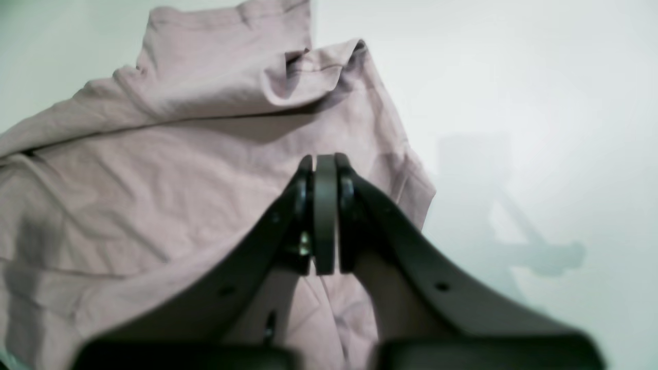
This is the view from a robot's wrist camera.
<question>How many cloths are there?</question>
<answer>There is one cloth.</answer>
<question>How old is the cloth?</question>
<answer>I can't tell the cloth's age from the photo.</answer>
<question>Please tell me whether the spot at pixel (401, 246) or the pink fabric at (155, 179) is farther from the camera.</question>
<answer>pink fabric at (155, 179)</answer>
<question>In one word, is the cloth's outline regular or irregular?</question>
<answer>Irregular</answer>
